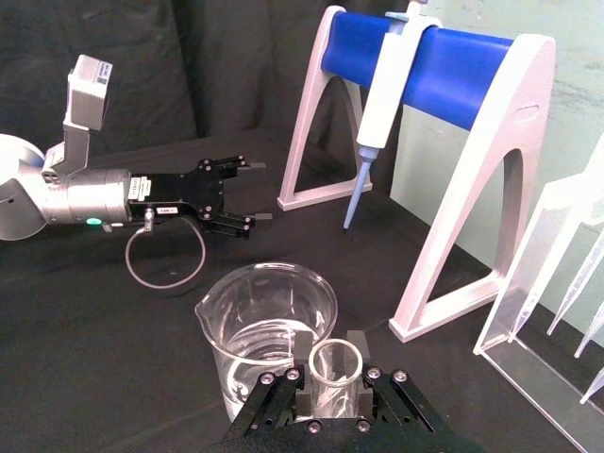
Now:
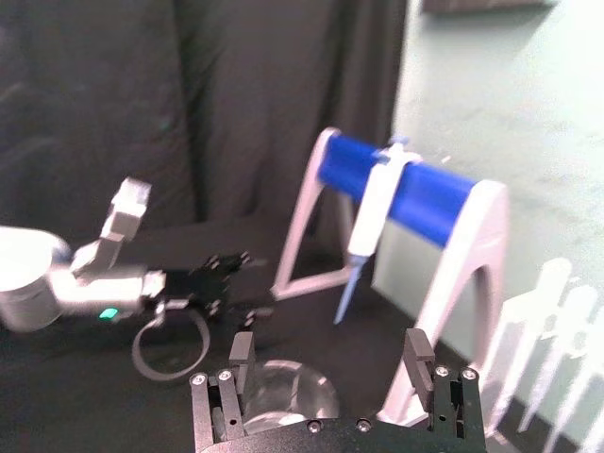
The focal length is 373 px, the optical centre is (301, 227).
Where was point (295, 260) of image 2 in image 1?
[303, 172]
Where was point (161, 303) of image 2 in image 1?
[150, 210]
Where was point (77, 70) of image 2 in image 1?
out of view
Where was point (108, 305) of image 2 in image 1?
[92, 213]
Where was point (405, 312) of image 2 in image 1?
[422, 219]
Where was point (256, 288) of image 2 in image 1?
[260, 201]
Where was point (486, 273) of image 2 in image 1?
[519, 158]
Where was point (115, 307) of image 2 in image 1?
[100, 215]
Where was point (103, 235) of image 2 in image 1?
[65, 123]
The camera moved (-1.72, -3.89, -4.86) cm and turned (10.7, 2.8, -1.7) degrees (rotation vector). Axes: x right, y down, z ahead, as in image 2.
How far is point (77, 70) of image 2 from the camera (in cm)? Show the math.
Match in image 1: out of view, so can't triangulate
Depth ≈ 65.3 cm
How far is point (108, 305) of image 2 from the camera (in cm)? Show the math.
Match in image 1: (92, 213)
Lens distortion: small
Without the rotation = (92, 213) rotated by (-10.7, -2.8, 1.7) degrees = (65, 277)
Shift in x = 65 - 108 = -43 px
Pixels from centre = 65 - 301 = -236 px
Depth = (focal length × move right - pixels from centre × move ahead) / shift = (373 × (-1.72) - (-236) × (-4.86)) / (-43) = (-641.56 - 1146.96) / (-43) = -1788.52 / (-43) = 41.6 cm
